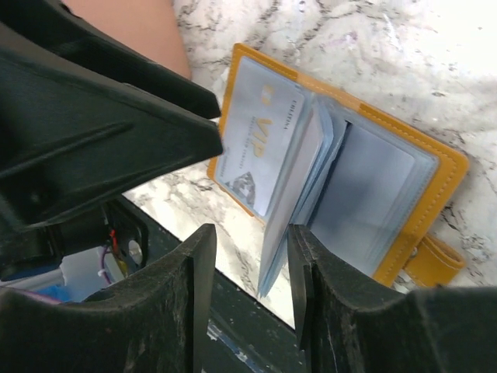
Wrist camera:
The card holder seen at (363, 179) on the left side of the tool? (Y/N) N
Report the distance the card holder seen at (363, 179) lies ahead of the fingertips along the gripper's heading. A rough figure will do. 3 cm
